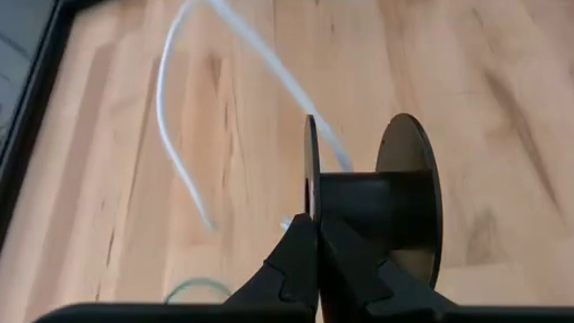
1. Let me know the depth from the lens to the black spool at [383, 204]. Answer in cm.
Around 11.9 cm.
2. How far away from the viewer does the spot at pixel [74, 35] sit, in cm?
Around 44.2 cm.
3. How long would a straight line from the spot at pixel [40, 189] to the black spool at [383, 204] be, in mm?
Around 349 mm.
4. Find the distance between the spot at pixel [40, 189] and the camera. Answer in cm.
Around 34.4 cm.
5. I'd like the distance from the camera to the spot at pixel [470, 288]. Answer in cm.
Around 19.1 cm.
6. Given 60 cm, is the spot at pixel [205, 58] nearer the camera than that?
Yes.
